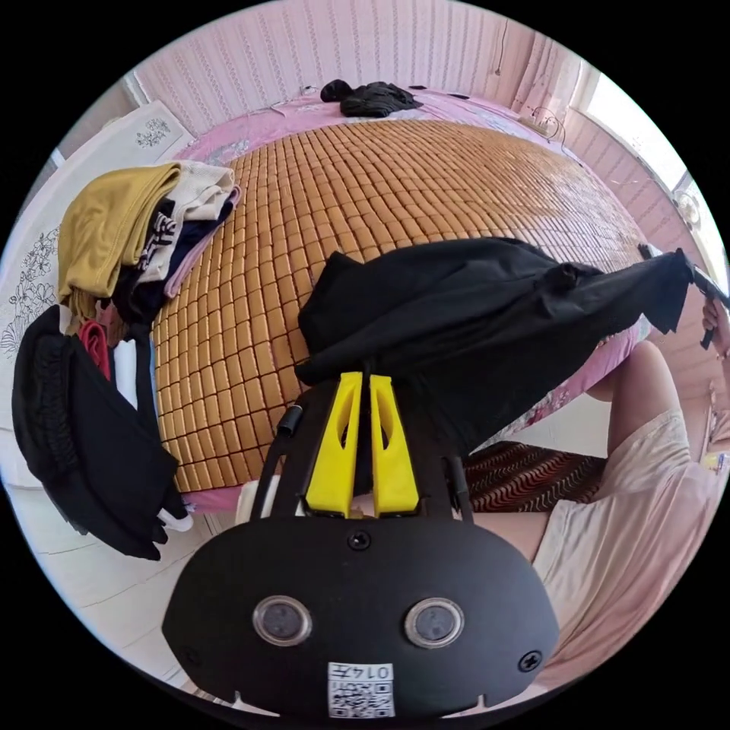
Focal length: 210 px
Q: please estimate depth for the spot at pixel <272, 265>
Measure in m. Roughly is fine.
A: 0.27 m
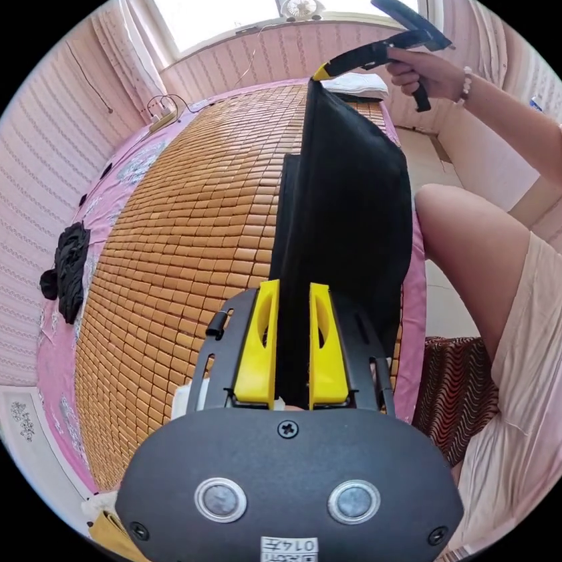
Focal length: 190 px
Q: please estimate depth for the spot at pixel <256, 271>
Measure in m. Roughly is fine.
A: 0.31 m
